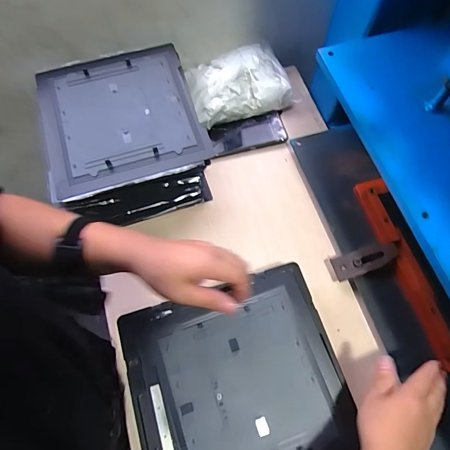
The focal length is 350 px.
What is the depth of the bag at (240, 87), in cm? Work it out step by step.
Endpoints: (192, 98), (285, 71)
Actual size ~ 18.9 cm
Size in pixels = sqrt((285 - 192)**2 + (98 - 71)**2) = 97 px
Depth = focal length * actual size / size in pixels = 350 * 18.9 / 97 = 68.2 cm
